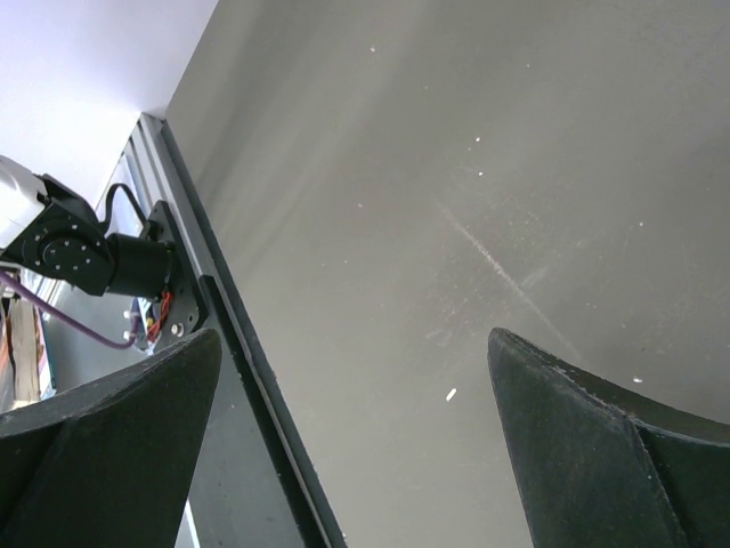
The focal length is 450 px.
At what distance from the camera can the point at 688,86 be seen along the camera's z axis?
0.19 metres

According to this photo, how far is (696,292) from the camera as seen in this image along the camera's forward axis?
0.17m

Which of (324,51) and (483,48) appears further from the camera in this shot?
(324,51)

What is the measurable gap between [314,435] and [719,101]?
0.29 m

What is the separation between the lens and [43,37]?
0.55 meters

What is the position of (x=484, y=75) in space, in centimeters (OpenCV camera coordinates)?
(7.0, -11.8, 25.9)

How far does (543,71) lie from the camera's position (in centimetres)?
23.4

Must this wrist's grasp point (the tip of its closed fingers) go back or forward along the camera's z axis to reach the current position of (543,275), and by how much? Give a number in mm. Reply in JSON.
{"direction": "forward", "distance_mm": 68}

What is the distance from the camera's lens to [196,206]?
0.49m

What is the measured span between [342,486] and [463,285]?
5.91 inches

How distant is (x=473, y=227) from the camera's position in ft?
0.82

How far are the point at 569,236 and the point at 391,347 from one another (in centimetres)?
12.0

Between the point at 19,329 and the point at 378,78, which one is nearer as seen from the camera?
the point at 378,78

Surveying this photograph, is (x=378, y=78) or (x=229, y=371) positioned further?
(x=229, y=371)

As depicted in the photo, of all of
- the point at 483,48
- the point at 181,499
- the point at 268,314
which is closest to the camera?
the point at 181,499

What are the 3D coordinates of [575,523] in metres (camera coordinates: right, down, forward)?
(0.043, 0.050, 0.090)

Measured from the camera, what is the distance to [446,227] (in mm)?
261

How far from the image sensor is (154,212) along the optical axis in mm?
534

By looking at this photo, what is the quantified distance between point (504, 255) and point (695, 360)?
9.4 centimetres

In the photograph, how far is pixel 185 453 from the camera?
0.388 ft

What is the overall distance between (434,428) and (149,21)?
637mm

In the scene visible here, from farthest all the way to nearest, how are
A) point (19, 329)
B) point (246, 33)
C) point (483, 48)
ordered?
point (19, 329), point (246, 33), point (483, 48)

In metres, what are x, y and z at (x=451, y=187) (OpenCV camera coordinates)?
(0.051, -0.053, 0.263)

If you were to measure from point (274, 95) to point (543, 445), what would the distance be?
39.5 centimetres

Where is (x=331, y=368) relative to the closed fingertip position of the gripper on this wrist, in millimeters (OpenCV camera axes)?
(-19, 42, 159)

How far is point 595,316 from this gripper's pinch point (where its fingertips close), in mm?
118

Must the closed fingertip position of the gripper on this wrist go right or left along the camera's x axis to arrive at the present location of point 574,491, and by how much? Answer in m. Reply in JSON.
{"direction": "right", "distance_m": 0.047}
